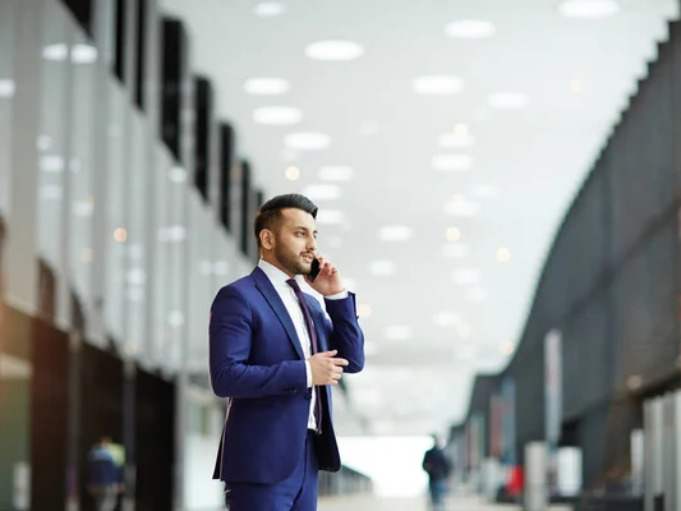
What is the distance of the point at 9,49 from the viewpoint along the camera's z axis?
11.5m

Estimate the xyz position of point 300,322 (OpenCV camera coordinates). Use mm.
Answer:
(-121, 204, 4297)

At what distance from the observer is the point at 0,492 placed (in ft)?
60.5

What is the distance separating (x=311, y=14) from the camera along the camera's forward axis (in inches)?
627

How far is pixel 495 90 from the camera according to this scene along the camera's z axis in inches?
764

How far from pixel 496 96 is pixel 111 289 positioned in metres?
6.70

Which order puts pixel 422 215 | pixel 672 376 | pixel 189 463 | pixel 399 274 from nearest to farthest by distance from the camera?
pixel 672 376 → pixel 189 463 → pixel 422 215 → pixel 399 274

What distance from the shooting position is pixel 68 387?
543 inches

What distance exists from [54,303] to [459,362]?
142ft

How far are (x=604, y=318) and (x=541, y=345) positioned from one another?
13619 millimetres

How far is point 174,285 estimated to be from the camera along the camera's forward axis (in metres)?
20.6

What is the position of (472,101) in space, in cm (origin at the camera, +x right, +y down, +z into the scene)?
(187, -219, 2004)

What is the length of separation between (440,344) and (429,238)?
61.5ft

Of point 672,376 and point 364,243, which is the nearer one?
point 672,376

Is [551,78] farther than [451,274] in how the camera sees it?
No

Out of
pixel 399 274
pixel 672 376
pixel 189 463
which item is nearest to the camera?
pixel 672 376

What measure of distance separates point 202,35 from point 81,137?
3.44 m

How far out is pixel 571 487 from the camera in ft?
91.9

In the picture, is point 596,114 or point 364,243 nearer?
point 596,114

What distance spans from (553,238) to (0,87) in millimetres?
20847

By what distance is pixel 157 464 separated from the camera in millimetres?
19475

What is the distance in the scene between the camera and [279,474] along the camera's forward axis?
4102 millimetres

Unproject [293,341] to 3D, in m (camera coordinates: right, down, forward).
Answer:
(-0.14, 0.26, 4.22)
